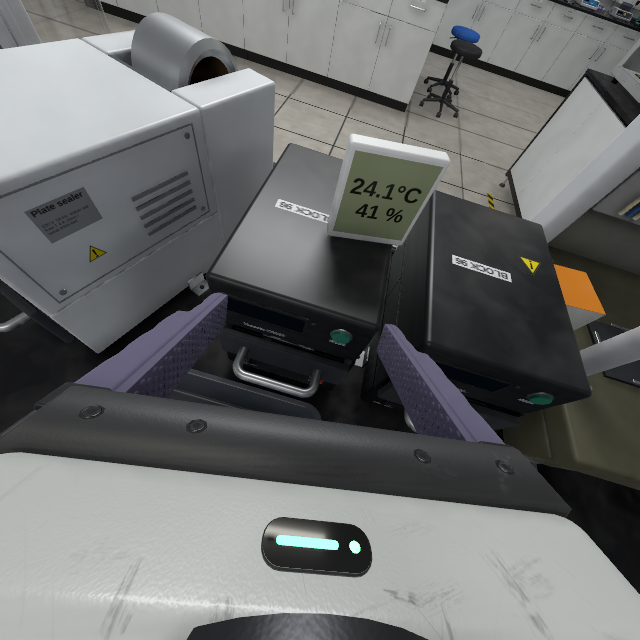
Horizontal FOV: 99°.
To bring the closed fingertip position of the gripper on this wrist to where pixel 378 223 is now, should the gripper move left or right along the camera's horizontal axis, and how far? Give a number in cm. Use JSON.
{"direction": "right", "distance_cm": 6.9}

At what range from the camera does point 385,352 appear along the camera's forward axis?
0.20 meters

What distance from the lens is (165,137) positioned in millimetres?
282

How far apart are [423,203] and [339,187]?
8.0 centimetres

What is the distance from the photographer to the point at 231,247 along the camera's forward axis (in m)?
0.26

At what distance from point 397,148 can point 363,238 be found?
91 millimetres

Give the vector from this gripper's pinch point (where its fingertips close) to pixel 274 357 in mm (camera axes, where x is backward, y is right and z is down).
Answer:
(-112, -42, 41)

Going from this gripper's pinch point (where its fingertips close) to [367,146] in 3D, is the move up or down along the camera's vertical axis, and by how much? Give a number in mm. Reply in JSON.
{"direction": "up", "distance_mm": 137}

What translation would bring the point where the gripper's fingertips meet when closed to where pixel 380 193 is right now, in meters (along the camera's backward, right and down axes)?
(-0.036, 0.065, -0.116)

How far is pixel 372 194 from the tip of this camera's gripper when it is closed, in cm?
13.5

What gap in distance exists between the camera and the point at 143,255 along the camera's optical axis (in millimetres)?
343

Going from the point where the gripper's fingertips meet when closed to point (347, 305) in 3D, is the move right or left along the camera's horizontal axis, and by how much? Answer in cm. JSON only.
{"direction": "right", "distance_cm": 3.6}

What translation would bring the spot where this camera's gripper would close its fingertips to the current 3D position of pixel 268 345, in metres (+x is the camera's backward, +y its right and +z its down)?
(-0.095, -0.046, 0.025)

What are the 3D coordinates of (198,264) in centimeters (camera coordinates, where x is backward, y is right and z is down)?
(-44.1, -19.6, -9.0)

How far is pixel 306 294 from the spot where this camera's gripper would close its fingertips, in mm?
46

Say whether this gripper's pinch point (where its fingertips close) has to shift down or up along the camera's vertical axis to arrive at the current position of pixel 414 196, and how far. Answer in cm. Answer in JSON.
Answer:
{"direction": "up", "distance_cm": 11.5}

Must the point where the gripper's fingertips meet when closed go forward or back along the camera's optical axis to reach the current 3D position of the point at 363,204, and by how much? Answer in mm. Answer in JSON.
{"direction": "forward", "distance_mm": 46}

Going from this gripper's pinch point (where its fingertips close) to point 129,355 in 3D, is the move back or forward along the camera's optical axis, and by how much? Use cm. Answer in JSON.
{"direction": "back", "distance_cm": 10.2}

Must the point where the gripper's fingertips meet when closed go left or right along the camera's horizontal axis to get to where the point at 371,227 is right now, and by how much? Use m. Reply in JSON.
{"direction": "right", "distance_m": 0.063}

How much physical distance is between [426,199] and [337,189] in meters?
0.08
